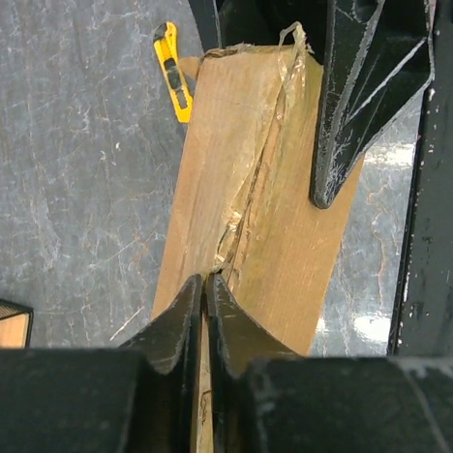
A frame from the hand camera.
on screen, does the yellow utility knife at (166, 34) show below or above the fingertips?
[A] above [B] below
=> A
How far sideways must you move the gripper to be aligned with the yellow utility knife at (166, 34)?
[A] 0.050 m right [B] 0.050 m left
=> B
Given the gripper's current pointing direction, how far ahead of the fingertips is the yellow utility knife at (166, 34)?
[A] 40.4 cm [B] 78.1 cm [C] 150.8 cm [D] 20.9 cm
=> A
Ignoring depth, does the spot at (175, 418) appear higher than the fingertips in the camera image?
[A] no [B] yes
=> A
